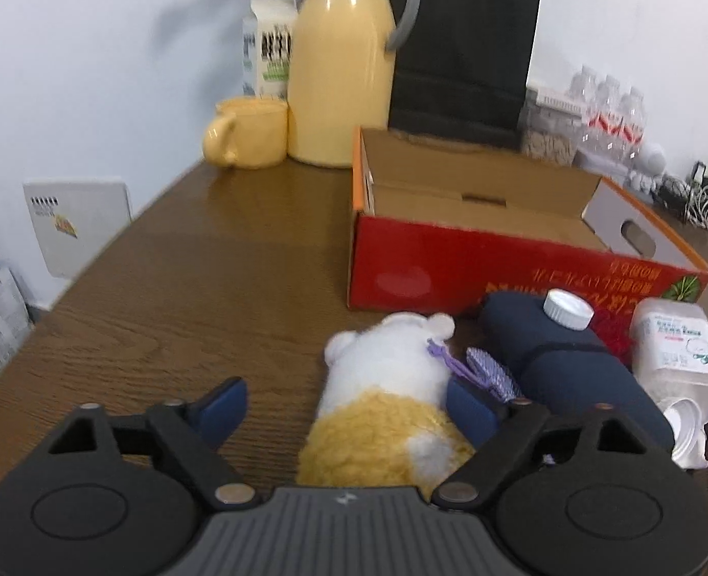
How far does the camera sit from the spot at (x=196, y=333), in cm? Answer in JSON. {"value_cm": 23.3}
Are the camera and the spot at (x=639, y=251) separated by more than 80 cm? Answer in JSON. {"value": false}
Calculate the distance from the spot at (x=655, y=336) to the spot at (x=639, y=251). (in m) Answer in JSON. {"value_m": 0.222}
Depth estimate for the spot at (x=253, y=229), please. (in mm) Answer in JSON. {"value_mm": 343}
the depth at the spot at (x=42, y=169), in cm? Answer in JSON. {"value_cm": 85.1}
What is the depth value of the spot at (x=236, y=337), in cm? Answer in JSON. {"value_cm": 23.5}
